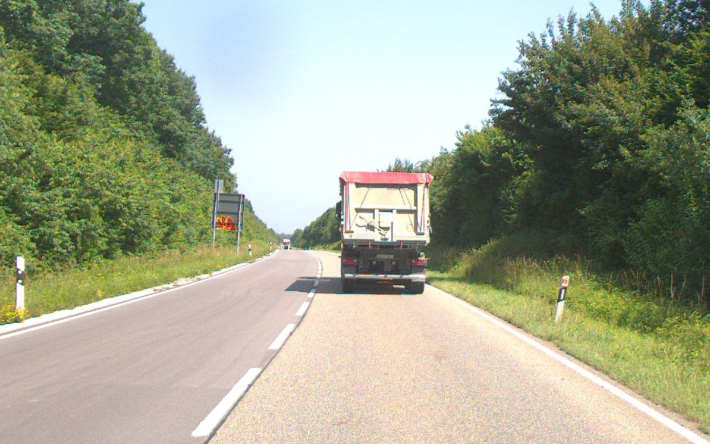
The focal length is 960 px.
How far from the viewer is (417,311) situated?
2058 cm

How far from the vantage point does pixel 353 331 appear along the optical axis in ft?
52.9

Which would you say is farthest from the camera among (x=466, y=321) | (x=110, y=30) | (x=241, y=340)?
(x=110, y=30)

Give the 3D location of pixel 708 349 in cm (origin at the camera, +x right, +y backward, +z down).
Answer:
(431, -1150, 148)

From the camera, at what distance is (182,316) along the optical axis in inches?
721

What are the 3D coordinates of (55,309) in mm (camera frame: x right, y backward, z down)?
(-6126, -19935, 1716)

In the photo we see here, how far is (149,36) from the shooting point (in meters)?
67.3

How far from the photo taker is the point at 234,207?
69.4 meters

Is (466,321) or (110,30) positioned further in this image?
(110,30)

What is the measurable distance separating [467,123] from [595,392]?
4057 centimetres

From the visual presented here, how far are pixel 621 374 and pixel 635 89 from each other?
21.4 m

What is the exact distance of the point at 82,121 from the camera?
48241 mm

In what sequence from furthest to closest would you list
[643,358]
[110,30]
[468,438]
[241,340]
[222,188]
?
[222,188] > [110,30] > [241,340] > [643,358] > [468,438]

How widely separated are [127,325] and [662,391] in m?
9.86

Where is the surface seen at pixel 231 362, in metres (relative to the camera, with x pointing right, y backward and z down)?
(-1.55, -12.09, 1.67)

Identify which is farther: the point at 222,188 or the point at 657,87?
the point at 222,188

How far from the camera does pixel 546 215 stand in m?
38.2

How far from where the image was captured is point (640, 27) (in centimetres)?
3275

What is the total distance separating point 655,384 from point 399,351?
4.26 metres

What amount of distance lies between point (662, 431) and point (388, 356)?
5.40 m

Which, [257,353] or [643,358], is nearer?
[643,358]

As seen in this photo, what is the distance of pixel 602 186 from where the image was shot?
103 ft

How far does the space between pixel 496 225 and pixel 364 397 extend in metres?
39.1
